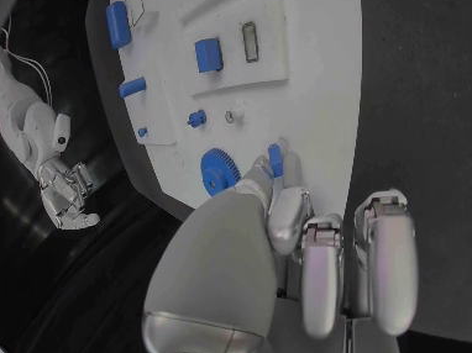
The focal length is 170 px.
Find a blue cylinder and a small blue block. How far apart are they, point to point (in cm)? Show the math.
Blue cylinder: pixel (134, 87), depth ~ 17.3 cm
Small blue block: pixel (208, 51), depth ~ 11.0 cm
Difference in the image plane ~ 13.4 cm
Depth difference = 17.3 - 11.0 = 6.3 cm
Distance = sqrt(difference in the image plane**2 + depth difference**2) = sqrt(13.4**2 + 6.3**2) = 14.8 cm
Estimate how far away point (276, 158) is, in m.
0.132
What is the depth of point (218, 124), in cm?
17.3
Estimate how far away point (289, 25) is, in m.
0.092
